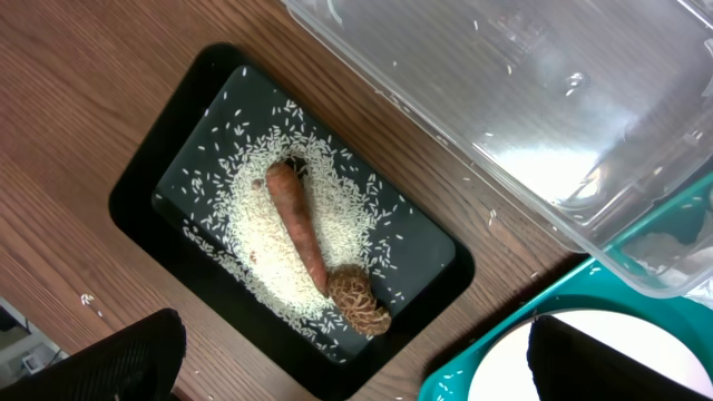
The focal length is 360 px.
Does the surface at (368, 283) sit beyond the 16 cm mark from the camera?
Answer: Yes
